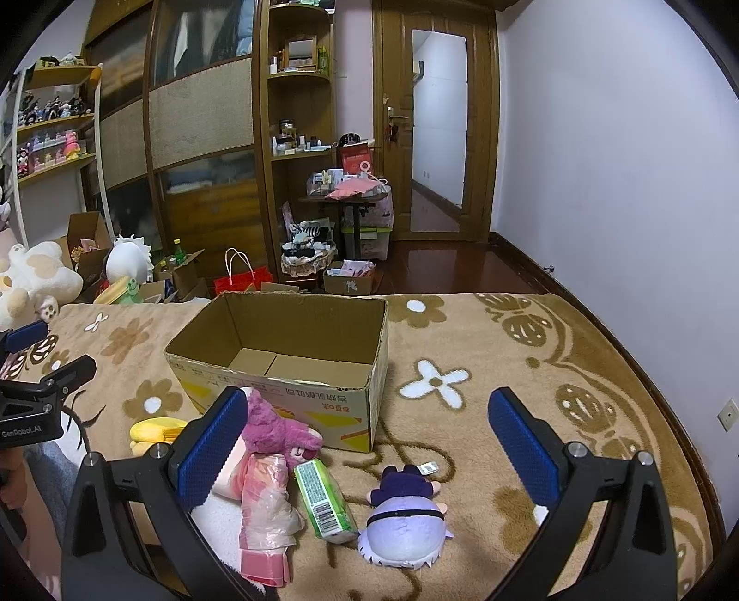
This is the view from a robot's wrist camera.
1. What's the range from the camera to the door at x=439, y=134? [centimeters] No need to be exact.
171 centimeters
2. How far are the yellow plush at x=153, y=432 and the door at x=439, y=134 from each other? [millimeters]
2147 millimeters
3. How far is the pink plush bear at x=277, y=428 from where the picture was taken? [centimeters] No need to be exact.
23 centimeters
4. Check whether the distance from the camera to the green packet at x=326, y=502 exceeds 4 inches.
Yes
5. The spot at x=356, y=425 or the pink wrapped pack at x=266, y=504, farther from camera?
The spot at x=356, y=425
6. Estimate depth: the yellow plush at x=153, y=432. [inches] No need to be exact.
8 inches
